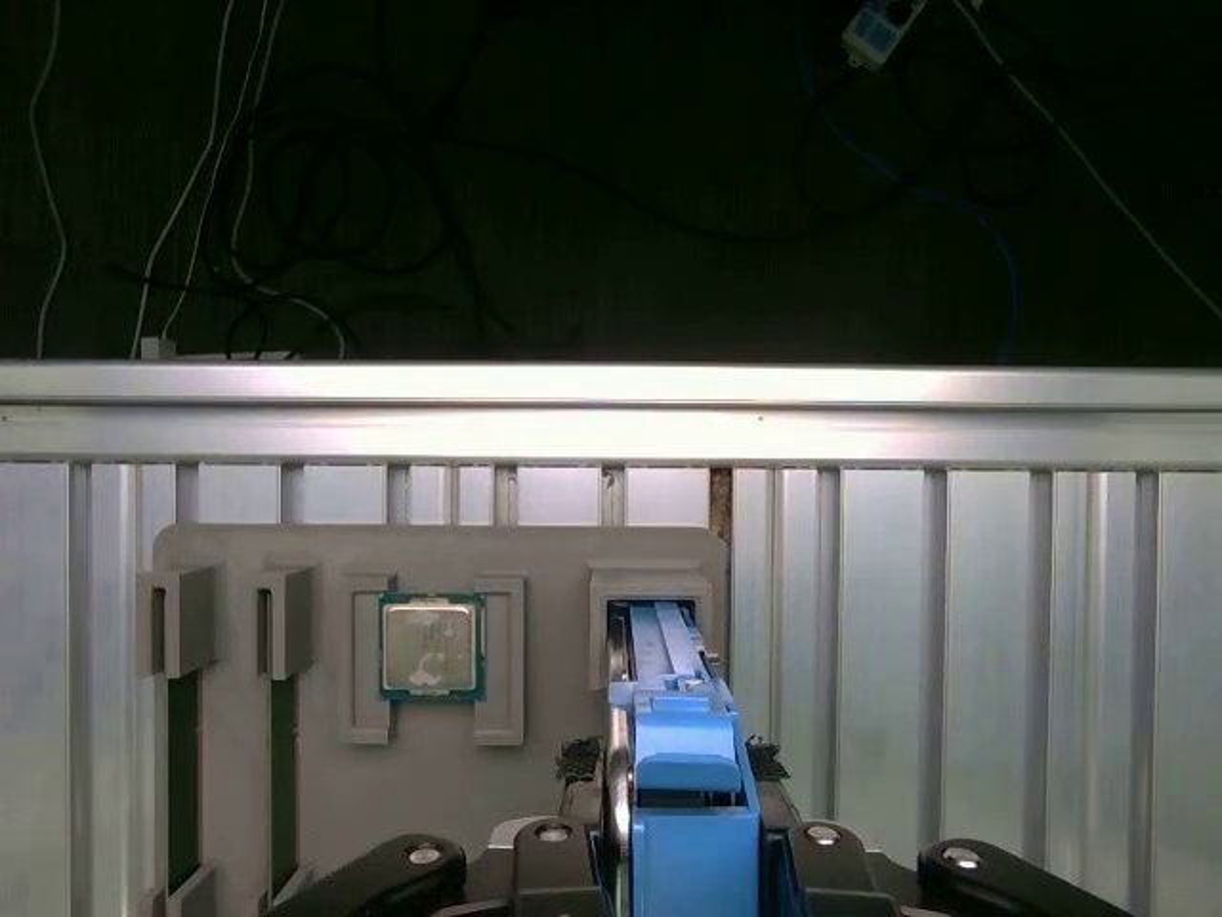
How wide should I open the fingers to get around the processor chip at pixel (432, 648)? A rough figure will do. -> Roughly 0.03 m
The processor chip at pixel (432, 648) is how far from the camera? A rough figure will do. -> Roughly 0.26 m
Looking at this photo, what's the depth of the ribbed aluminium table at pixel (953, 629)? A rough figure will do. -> Roughly 0.28 m
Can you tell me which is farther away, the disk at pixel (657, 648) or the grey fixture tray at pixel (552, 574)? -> The grey fixture tray
